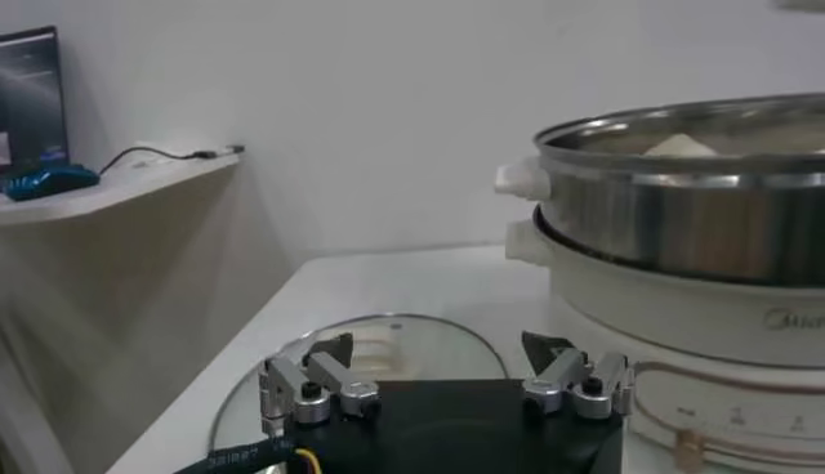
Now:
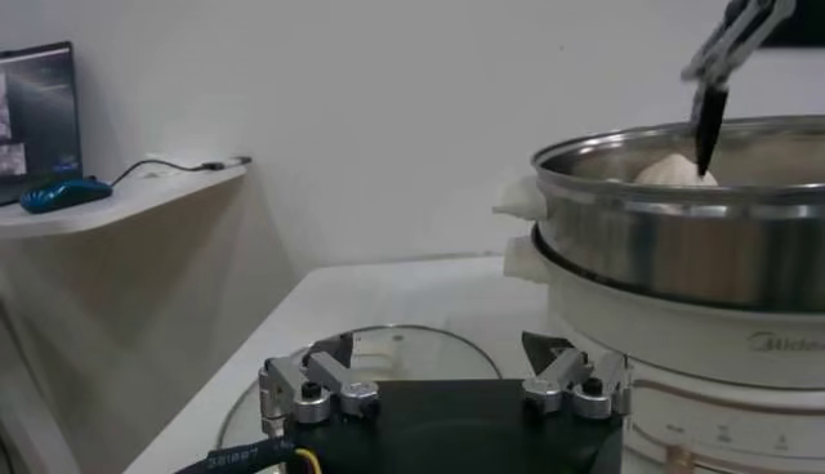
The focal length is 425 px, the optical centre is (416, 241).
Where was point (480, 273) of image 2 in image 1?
[478, 262]
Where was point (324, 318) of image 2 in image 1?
[320, 309]
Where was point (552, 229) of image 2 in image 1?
[556, 210]
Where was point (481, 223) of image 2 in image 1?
[479, 212]
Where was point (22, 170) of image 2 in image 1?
[6, 160]
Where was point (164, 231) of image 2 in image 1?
[155, 222]
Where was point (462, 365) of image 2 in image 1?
[462, 352]
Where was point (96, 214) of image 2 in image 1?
[82, 201]
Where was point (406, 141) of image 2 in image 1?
[403, 128]
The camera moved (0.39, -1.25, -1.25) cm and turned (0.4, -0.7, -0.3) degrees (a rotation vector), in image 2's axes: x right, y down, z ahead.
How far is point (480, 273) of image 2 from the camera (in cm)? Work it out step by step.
In image 1: (478, 262)
Lens distortion: small
With the camera's turn undone = (478, 262) rotated by (-0.4, 0.7, 0.3) degrees = (483, 265)
Parallax in y = 265 - 273 = -8 px, too small to triangulate
Depth by eye ~ 68.5 cm
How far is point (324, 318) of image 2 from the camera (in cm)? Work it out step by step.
In image 1: (320, 309)
Lens distortion: small
With the camera's turn undone = (320, 309) rotated by (-0.4, 0.7, 0.3) degrees = (325, 311)
Parallax in y = 311 - 318 = -7 px, too small to triangulate
Depth by eye ~ 61.0 cm
